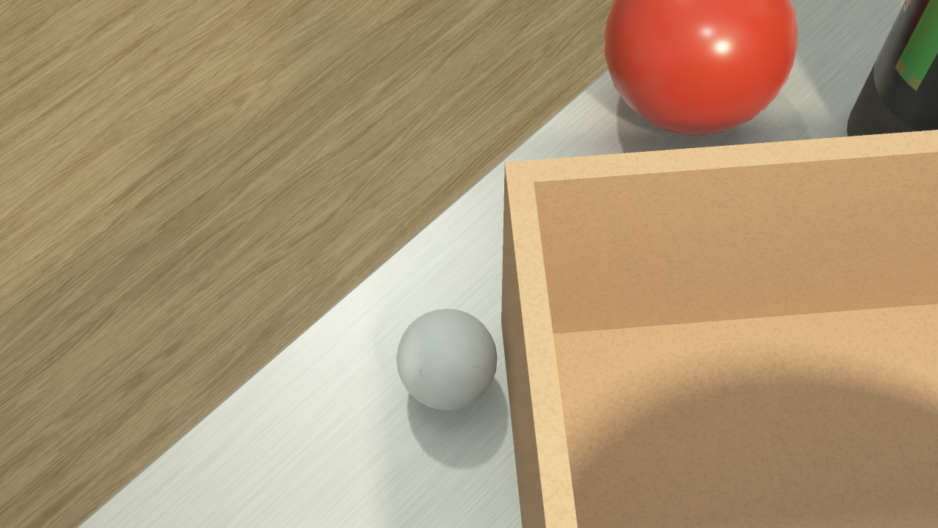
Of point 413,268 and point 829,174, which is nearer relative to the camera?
point 829,174

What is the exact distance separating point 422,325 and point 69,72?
1440 millimetres

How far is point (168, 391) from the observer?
55.71 inches

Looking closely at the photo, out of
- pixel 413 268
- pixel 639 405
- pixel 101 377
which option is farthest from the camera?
pixel 101 377

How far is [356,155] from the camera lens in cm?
159.2

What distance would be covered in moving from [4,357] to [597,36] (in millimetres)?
994

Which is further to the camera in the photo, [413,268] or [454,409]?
[413,268]

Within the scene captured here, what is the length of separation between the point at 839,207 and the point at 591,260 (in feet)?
0.290

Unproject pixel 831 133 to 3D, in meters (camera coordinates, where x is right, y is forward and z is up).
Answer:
(0.168, 0.496, 0.061)

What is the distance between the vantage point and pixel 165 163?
159.0 cm

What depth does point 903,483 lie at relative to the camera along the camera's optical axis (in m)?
0.413

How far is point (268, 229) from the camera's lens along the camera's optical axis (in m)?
1.533

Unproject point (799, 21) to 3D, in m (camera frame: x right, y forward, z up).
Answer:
(0.163, 0.529, 0.120)

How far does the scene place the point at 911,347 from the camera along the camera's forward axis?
44.0cm

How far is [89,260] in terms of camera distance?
4.963 feet

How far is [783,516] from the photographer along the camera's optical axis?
0.408 meters

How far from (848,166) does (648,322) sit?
120 millimetres
